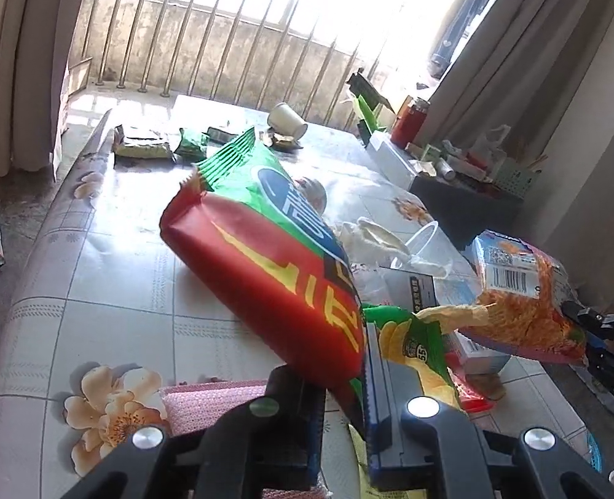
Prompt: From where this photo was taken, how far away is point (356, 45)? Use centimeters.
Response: Approximately 203.8 cm.

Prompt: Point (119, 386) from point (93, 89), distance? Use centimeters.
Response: Approximately 220.5 cm.

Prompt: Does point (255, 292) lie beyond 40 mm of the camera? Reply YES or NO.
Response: YES.

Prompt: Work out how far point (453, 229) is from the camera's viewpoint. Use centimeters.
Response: Approximately 127.0 cm.

